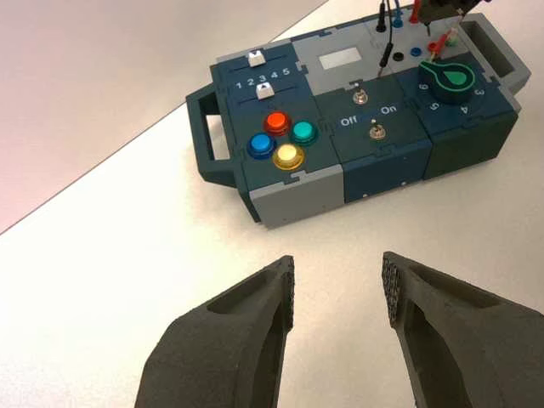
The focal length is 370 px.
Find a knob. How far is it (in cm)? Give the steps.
Location: (449, 78)
Endpoints: (421, 81), (474, 84)
Size in pixels = √((474 − 421)² + (84 − 81)²) = 53 px
True size ≈ 5.8 cm
Depth = focal length × true size / size in pixels = 370 × 5.8 / 53 = 40.5 cm
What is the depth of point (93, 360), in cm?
39.8
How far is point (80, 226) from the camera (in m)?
0.47
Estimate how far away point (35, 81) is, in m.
0.40
